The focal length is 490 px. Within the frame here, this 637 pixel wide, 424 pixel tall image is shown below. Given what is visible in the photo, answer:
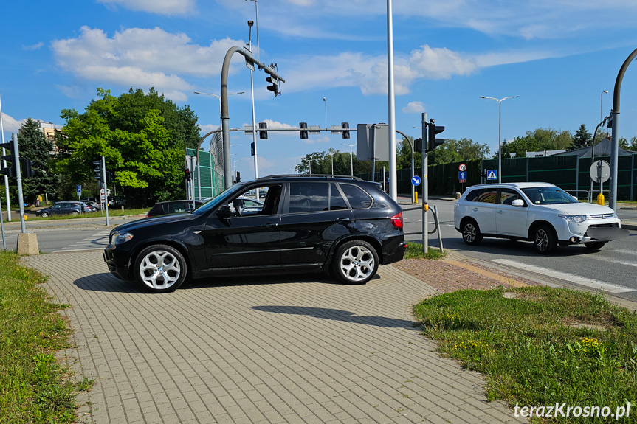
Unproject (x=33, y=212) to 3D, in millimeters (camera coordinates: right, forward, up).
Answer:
(-30507, 52562, -79)

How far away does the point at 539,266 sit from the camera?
9914mm

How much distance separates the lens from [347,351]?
4512 millimetres

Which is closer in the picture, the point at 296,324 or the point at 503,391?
the point at 503,391

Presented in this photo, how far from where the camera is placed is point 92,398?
3557mm

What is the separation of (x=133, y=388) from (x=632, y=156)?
40706 mm

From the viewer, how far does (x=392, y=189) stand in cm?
1267

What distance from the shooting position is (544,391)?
11.3 ft

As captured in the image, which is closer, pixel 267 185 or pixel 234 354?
pixel 234 354

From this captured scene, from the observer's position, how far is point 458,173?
180 ft

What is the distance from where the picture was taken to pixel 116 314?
599cm

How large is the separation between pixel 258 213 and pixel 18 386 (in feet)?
15.4

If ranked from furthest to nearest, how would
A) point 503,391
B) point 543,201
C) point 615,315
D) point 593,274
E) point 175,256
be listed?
point 543,201 → point 593,274 → point 175,256 → point 615,315 → point 503,391

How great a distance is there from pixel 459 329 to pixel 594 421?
6.84ft

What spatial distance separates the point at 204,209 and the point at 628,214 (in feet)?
73.2

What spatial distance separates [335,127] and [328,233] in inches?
1085

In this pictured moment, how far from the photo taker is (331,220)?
25.7ft

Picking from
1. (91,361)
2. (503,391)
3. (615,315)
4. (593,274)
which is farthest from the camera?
(593,274)

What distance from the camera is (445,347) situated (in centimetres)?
449

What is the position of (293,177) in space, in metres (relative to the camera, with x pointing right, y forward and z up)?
(-0.42, 8.15, 0.58)

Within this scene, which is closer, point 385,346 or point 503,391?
point 503,391

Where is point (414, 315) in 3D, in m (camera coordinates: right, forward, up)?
(1.13, 5.78, -1.22)

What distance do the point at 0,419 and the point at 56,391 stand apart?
1.54 feet
